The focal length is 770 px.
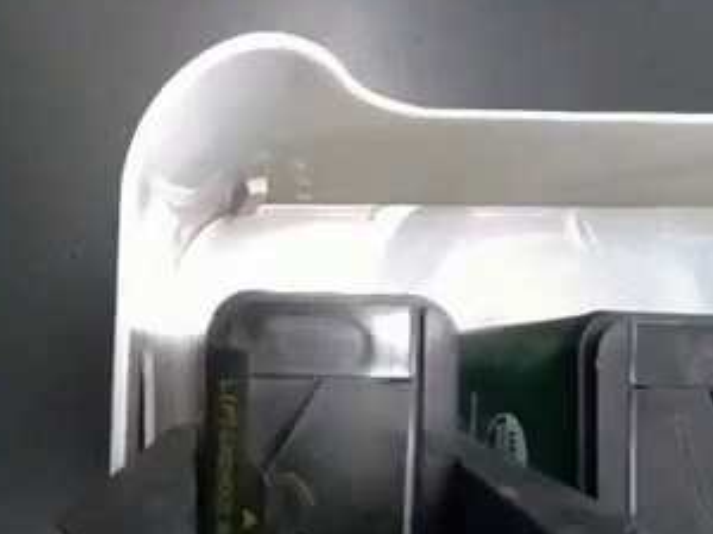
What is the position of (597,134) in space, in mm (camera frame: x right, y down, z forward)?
(45, -25, 158)

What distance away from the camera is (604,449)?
0.376 feet

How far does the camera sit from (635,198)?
0.209 m

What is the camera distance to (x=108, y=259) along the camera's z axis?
181 mm

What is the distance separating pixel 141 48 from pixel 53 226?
1.95 inches

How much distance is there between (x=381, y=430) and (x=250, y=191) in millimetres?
93

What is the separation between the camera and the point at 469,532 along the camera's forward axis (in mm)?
94

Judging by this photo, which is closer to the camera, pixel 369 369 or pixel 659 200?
pixel 369 369

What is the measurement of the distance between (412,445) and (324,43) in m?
0.136

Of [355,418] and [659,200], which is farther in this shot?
[659,200]

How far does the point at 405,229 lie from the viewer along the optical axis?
19.8 cm

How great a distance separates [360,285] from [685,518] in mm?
96

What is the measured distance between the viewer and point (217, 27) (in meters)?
0.196

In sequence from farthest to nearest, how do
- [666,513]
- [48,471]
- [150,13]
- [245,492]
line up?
[150,13]
[48,471]
[666,513]
[245,492]

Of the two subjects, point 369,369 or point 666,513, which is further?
point 666,513

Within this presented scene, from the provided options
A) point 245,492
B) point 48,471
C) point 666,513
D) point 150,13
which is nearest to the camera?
point 245,492

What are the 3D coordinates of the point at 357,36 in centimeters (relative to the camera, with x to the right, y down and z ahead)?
(-0.1, -5.8, 20.5)

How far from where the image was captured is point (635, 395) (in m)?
0.115

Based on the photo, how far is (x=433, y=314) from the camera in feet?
0.317

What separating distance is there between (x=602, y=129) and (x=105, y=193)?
0.360 ft

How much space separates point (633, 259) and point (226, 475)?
0.152 m

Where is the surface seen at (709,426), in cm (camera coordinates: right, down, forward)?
(5.0, 2.3, 11.7)

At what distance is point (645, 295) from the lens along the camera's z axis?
0.697 feet
